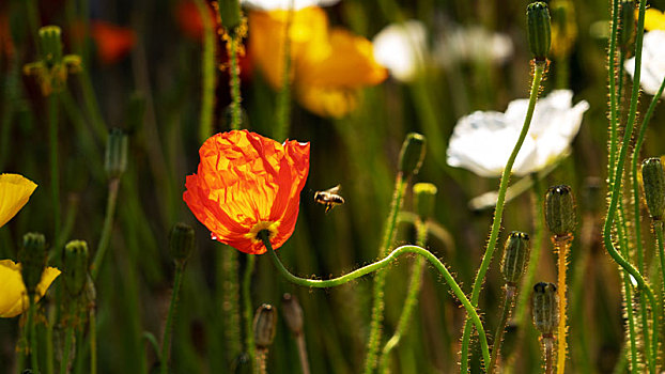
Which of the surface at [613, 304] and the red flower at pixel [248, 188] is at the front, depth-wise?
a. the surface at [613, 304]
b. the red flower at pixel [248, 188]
b
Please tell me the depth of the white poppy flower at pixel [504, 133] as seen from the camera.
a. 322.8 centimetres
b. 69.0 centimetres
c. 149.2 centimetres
b
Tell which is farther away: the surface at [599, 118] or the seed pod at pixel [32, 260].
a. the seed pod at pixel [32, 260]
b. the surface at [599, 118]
b
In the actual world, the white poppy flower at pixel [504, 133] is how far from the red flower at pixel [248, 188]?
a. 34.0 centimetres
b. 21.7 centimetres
b
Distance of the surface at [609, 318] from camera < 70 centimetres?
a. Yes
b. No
b
